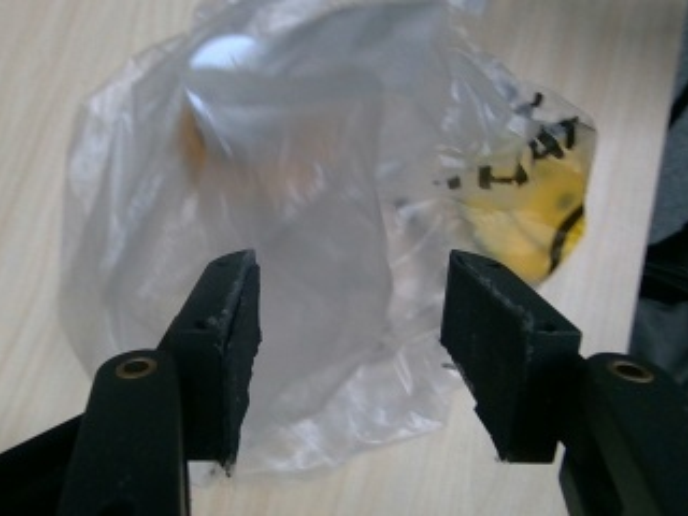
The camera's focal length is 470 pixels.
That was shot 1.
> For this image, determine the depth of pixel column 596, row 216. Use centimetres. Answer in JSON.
{"value_cm": 31.0}
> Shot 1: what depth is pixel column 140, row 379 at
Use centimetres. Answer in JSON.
{"value_cm": 6.4}
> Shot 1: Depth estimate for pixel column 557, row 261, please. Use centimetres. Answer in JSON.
{"value_cm": 26.3}
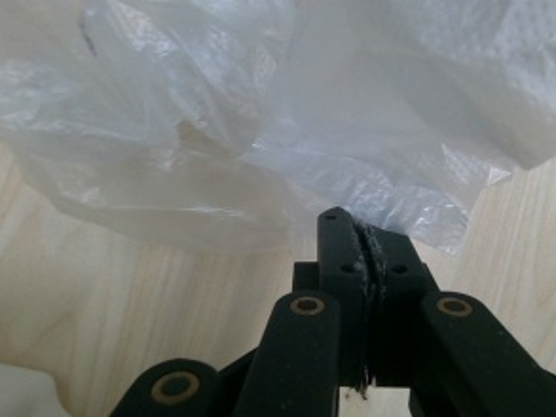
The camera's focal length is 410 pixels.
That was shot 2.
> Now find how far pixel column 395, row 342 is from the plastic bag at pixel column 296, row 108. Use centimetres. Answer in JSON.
{"value_cm": 8.0}
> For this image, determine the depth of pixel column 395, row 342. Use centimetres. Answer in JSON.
{"value_cm": 7.8}
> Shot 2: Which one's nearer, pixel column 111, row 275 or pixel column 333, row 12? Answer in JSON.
{"value": "pixel column 333, row 12"}
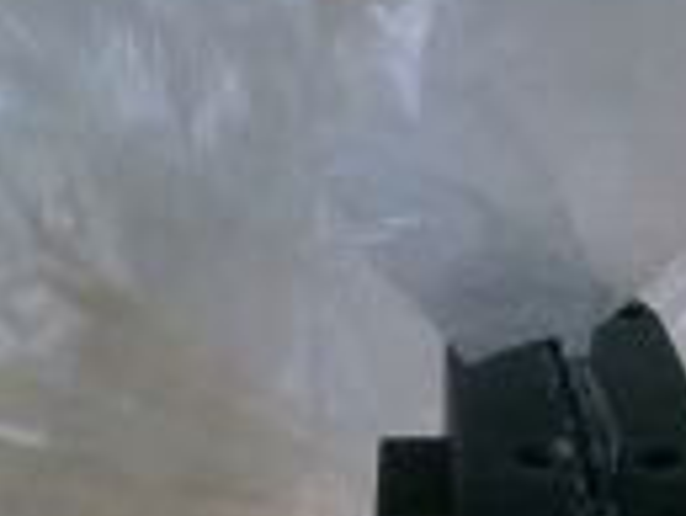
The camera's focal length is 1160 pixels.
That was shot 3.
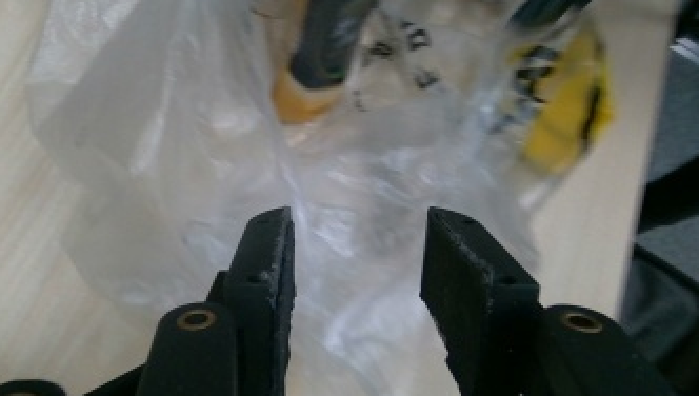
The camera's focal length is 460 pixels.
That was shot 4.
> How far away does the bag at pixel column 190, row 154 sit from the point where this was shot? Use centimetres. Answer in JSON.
{"value_cm": 21.4}
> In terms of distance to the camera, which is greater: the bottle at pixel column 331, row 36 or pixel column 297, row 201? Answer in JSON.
{"value": "pixel column 297, row 201"}
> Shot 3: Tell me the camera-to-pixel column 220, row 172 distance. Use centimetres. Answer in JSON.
{"value_cm": 16.0}
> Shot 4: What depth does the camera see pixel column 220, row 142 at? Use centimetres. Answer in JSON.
{"value_cm": 21.5}
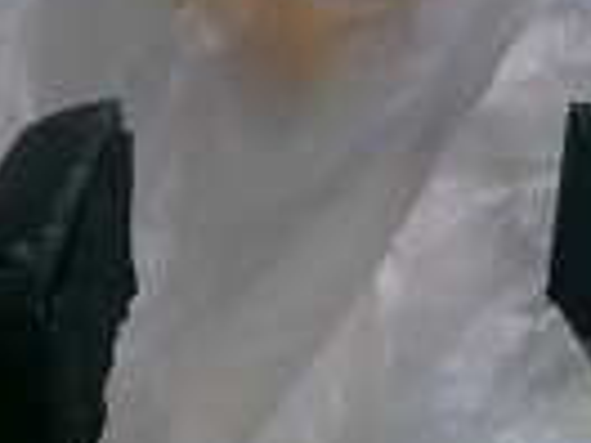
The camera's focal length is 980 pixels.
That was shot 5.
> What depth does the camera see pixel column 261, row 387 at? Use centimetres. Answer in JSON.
{"value_cm": 24.4}
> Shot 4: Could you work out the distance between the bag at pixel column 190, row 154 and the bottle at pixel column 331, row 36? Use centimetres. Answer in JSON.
{"value_cm": 8.8}
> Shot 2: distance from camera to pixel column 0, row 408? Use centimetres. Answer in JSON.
{"value_cm": 12.9}
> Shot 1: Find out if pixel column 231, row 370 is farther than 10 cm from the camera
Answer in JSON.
{"value": false}
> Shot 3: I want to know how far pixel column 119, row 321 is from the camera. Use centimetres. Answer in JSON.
{"value_cm": 15.9}
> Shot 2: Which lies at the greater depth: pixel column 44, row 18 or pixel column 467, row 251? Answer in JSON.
{"value": "pixel column 467, row 251"}
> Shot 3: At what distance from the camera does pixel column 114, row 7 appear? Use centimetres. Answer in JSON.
{"value_cm": 16.4}
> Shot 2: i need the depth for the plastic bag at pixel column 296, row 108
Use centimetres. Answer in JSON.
{"value_cm": 13.1}
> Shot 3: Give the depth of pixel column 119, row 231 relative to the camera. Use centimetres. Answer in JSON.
{"value_cm": 15.8}
